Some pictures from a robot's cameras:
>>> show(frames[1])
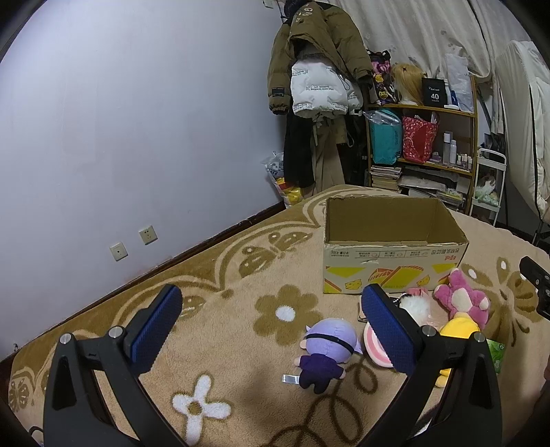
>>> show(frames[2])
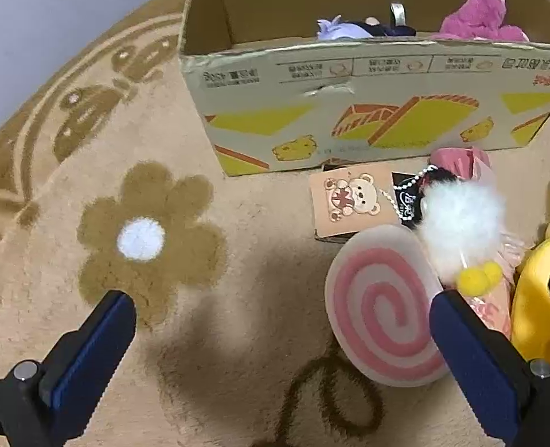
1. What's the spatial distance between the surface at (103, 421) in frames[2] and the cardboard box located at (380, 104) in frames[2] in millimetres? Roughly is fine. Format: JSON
{"answer_mm": 247}
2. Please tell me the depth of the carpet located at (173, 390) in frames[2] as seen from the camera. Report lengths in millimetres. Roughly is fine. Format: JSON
{"answer_mm": 182}
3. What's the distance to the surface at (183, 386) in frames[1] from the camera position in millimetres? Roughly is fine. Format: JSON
{"answer_mm": 213}
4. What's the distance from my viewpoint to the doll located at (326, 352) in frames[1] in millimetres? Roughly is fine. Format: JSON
{"answer_mm": 217}
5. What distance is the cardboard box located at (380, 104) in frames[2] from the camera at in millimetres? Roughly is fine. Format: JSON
{"answer_mm": 178}
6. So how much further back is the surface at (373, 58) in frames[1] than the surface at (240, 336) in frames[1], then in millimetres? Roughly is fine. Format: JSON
{"answer_mm": 487}
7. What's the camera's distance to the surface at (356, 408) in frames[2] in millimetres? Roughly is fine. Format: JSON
{"answer_mm": 172}
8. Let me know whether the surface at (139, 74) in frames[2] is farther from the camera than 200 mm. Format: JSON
{"answer": true}
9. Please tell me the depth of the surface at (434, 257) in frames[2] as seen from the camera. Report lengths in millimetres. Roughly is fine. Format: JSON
{"answer_mm": 156}
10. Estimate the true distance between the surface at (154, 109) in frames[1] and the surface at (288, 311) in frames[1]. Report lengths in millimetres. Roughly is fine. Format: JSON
{"answer_mm": 1102}
